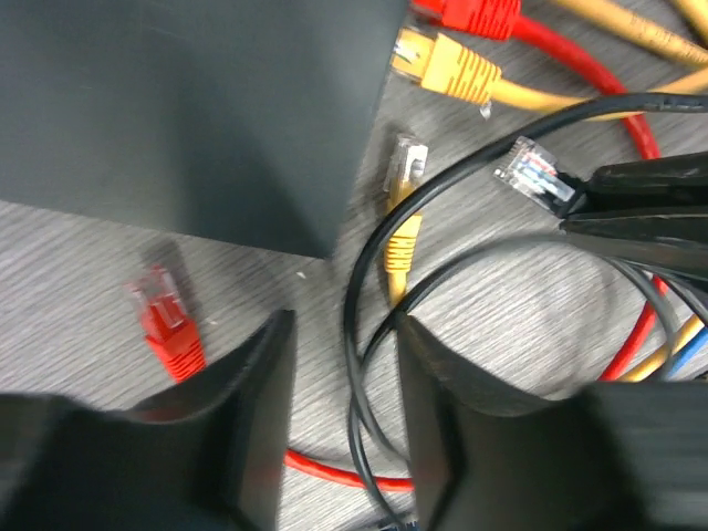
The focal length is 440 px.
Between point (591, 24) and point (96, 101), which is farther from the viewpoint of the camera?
point (591, 24)

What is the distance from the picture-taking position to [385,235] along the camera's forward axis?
5.31 inches

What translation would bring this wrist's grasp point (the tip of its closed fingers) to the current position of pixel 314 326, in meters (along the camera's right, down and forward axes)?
(-0.011, 0.003, 0.009)

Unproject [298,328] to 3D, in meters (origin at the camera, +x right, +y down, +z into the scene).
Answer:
(-0.021, 0.022, 0.157)

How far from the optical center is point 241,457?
0.239 ft

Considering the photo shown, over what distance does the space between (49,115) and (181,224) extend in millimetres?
34

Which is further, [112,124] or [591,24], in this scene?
[591,24]

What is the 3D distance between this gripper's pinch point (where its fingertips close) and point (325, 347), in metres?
0.02

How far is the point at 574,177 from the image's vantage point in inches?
4.43

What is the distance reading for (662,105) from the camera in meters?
0.13

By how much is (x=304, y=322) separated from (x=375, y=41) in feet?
0.31

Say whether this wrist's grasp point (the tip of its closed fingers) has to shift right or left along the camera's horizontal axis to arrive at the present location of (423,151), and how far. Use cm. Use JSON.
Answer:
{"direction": "right", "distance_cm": 2.4}

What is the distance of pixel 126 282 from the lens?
0.14 meters

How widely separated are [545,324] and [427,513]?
0.406 ft

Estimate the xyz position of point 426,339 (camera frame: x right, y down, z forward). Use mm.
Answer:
(19, 19, 113)

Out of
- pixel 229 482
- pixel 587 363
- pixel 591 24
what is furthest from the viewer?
pixel 587 363

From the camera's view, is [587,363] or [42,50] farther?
[587,363]

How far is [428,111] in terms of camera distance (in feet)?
0.44

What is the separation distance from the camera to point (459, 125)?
0.14 metres

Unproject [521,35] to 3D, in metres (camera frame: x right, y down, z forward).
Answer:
(0.047, -0.065, 0.121)

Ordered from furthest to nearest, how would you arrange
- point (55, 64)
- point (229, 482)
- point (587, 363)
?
point (587, 363) > point (55, 64) > point (229, 482)

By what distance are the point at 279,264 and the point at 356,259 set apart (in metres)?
0.03

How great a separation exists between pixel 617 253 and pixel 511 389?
0.06m

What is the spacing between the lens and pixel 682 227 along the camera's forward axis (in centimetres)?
9.4

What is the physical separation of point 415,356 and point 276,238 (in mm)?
47

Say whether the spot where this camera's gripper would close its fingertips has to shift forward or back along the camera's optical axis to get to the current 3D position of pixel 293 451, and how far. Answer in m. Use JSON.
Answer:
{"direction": "forward", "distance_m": 0.033}

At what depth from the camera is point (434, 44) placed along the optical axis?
109 millimetres
